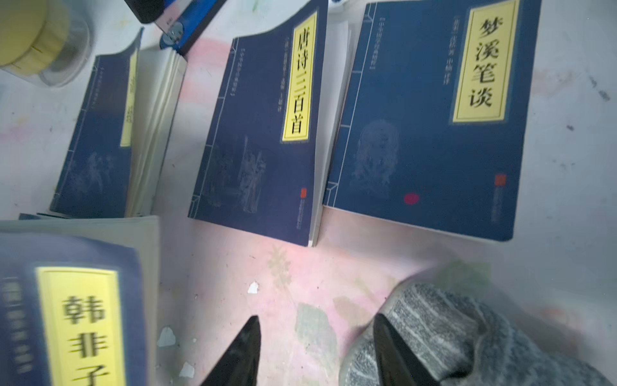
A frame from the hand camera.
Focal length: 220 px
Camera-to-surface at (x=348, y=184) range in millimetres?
Roughly 177 millimetres from the viewpoint.

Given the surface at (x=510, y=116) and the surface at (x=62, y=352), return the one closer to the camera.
The surface at (x=62, y=352), it seems.

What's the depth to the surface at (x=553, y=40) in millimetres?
Around 170 millimetres.

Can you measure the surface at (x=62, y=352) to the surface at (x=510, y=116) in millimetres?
Roughly 287 millimetres.

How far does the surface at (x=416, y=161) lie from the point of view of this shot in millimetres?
I'd estimate 168 millimetres.

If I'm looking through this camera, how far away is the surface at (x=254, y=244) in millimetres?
203 millimetres, roughly.

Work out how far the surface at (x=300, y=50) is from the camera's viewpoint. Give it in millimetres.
I'd say 192 millimetres.

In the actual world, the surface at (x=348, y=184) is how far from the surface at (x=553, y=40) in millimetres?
They're about 192 millimetres apart.

